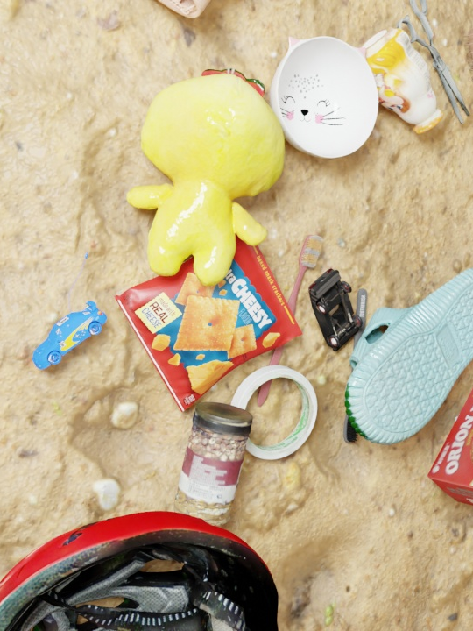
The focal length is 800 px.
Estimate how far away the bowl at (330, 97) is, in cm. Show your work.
Edges: (324, 36), (324, 158)
Real size ≈ 12.1 cm
Size in pixels = 158 − 36 = 122 px
Distance from the camera = focal length × real size / size in pixels = 800 × 12.1 / 122 = 79.3 cm
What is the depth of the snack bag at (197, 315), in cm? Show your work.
Edges: (148, 354), (275, 280)
Real size ≈ 14.1 cm
Size in pixels = √((275 − 148)² + (354 − 280)²) = 147 px
Distance from the camera = focal length × real size / size in pixels = 800 × 14.1 / 147 = 76.7 cm
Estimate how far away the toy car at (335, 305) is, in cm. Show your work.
Edges: (321, 274), (348, 341)
Real size ≈ 7.4 cm
Size in pixels = √((348 − 321)² + (341 − 274)²) = 72 px
Distance from the camera = focal length × real size / size in pixels = 800 × 7.4 / 72 = 82.2 cm
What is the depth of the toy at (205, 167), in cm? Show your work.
Edges: (209, 74), (208, 286)
Real size ≈ 19.2 cm
Size in pixels = √((209 − 208)² + (286 − 74)²) = 212 px
Distance from the camera = focal length × real size / size in pixels = 800 × 19.2 / 212 = 72.5 cm
